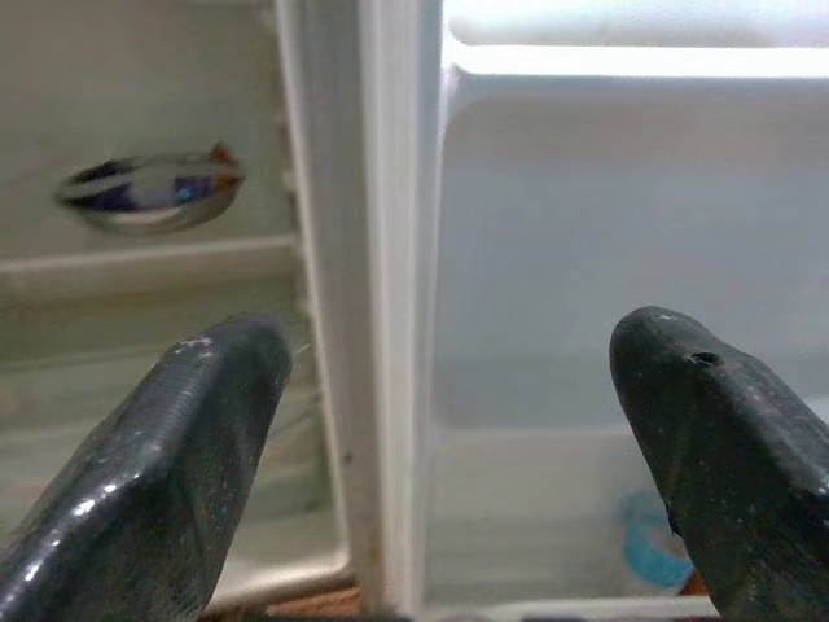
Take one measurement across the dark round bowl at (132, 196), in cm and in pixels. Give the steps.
Actual size ≈ 15.4 cm
Opposite edges: (65, 207), (244, 180)
Apparent size = sqrt((244 - 65)^2 + (207 - 180)^2) = 181 px
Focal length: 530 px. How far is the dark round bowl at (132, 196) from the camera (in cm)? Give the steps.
Depth = focal length * actual size / apparent size = 530 * 15.4 / 181 = 45.1 cm
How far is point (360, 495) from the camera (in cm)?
50.1
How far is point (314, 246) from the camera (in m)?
0.342
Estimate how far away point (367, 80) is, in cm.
24.7
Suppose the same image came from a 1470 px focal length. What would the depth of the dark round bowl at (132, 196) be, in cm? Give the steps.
Depth = focal length * actual size / apparent size = 1470 * 15.4 / 181 = 125.1 cm
